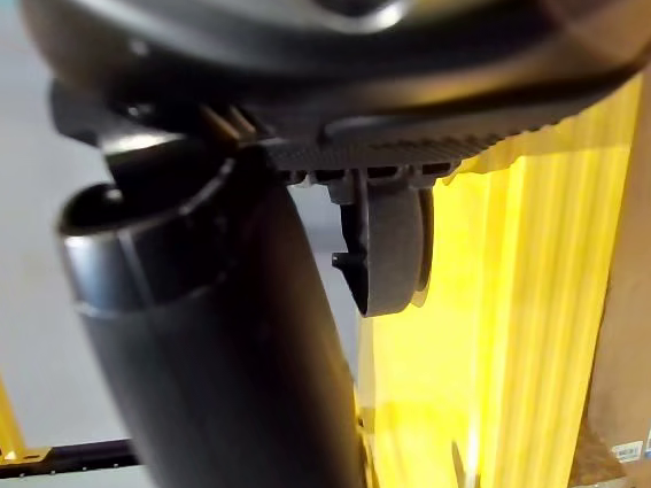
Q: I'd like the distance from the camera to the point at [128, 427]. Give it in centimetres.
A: Roughly 6.2 cm
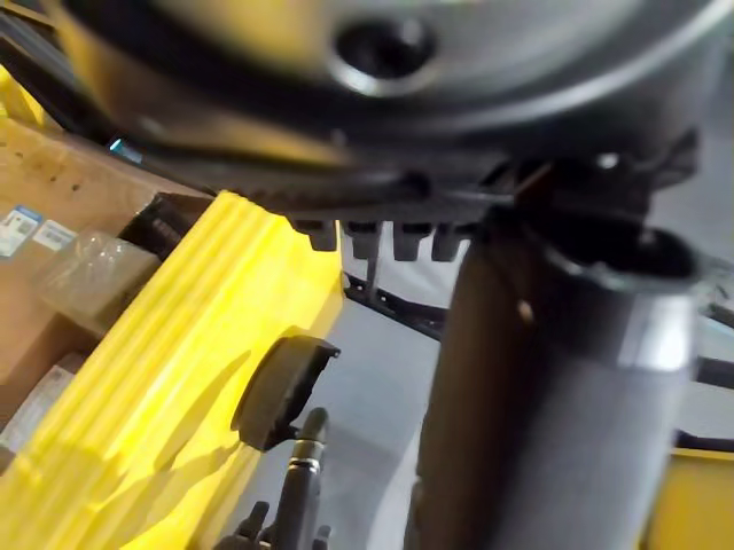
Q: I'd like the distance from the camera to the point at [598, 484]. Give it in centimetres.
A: Roughly 4.6 cm
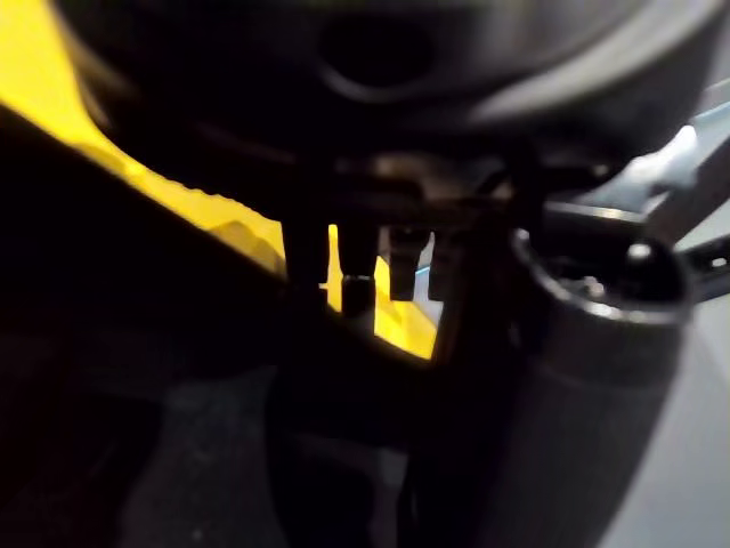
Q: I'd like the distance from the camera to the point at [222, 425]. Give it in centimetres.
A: Roughly 8.2 cm
